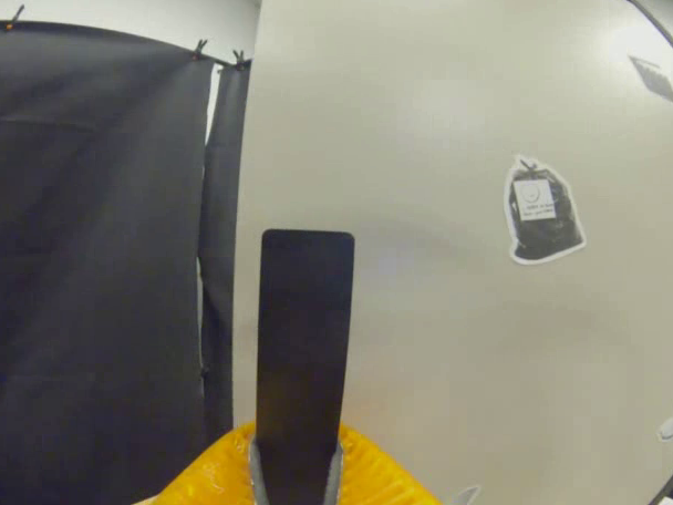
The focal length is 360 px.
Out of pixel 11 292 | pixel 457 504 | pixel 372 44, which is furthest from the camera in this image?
pixel 11 292

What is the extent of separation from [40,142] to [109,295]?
0.284 meters

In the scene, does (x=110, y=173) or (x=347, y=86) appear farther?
(x=110, y=173)

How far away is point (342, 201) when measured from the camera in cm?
16.7

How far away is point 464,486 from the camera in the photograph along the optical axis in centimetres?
13.6

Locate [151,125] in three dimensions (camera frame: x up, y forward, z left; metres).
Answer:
(0.241, 0.481, 0.286)

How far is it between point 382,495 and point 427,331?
0.088 meters

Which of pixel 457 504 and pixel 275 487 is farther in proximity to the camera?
pixel 457 504

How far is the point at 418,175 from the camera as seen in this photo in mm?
160

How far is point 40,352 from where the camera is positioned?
32.8 centimetres

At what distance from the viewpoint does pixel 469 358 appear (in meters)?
0.145

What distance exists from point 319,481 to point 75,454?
481 mm

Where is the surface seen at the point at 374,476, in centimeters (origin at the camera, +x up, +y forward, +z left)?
(-7.5, 8.7, -1.4)

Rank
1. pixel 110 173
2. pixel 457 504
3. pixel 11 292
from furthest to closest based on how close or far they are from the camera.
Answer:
pixel 110 173 → pixel 11 292 → pixel 457 504

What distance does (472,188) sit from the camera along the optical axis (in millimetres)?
152

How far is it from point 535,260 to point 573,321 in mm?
36

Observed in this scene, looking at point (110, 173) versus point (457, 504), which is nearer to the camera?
point (457, 504)

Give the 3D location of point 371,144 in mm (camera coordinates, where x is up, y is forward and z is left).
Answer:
(60, 167, -18)

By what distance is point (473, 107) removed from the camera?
6.08 inches

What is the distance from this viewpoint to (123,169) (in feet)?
1.466

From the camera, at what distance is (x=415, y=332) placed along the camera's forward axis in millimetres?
153

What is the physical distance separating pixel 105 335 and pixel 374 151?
444mm

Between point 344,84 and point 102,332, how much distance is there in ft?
1.482
